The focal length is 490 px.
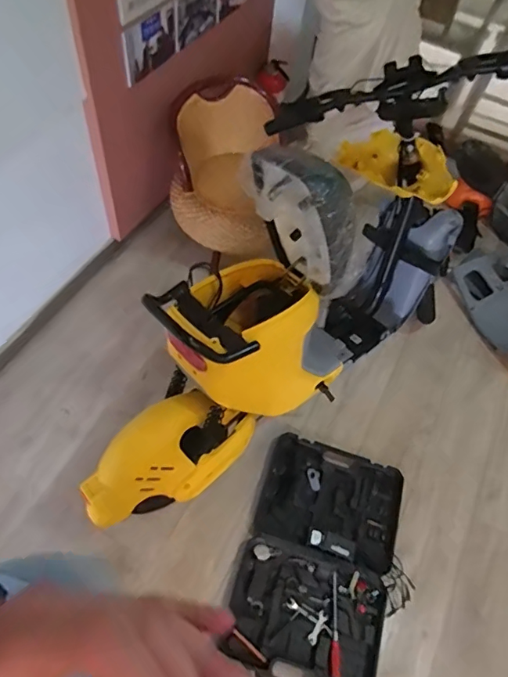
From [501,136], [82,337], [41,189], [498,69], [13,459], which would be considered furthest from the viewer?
[501,136]

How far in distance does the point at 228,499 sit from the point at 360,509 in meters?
0.41

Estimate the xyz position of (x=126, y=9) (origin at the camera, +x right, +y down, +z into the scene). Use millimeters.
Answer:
(-350, -902, 1325)

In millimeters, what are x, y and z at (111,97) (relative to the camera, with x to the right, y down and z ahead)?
(-434, -735, 1475)

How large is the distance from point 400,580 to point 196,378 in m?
0.85

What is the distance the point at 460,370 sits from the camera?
1810 mm

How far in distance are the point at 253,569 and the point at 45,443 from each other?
74.6cm

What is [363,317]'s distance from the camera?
159.0 centimetres

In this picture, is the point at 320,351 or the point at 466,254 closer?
the point at 320,351

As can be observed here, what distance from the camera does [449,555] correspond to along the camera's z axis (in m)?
1.50

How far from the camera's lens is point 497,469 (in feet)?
5.42

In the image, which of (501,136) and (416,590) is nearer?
(416,590)

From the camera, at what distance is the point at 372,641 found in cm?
135.2

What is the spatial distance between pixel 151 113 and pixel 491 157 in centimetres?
136.7

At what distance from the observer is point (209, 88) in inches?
63.81

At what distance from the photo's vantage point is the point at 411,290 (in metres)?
1.58

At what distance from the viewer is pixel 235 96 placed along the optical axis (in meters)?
1.67

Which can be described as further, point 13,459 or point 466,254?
point 466,254

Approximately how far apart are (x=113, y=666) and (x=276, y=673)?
1357 mm

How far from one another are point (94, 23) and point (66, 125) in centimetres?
31.1

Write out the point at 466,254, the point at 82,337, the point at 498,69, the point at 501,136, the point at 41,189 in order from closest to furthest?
the point at 498,69
the point at 41,189
the point at 82,337
the point at 466,254
the point at 501,136

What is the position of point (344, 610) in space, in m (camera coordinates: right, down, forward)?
(0.252, 0.763, 1.386)

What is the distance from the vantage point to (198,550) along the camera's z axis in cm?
146.6
